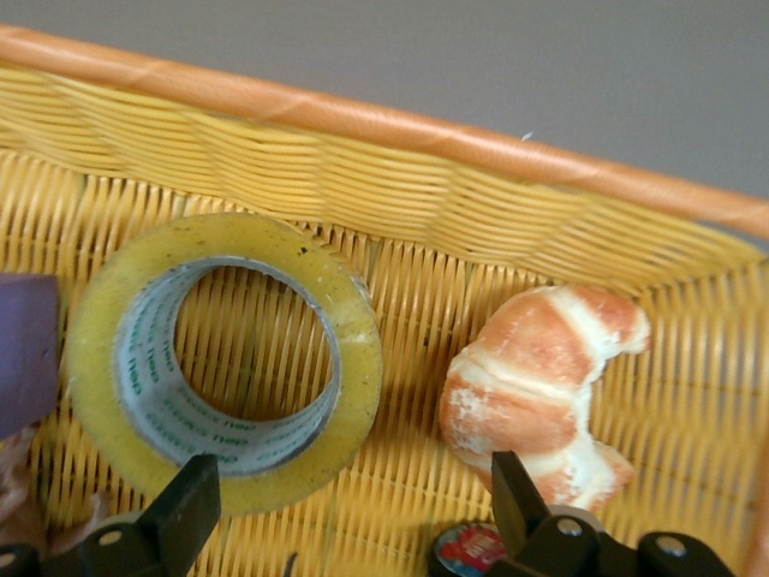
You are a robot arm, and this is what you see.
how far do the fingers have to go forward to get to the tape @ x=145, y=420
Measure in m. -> Around 0.013 m forward.
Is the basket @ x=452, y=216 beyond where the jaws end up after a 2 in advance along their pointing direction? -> Nope.
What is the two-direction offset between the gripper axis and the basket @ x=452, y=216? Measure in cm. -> You'd move 3.6 cm right and 8.6 cm up.
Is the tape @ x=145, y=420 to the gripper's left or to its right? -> My answer: left.
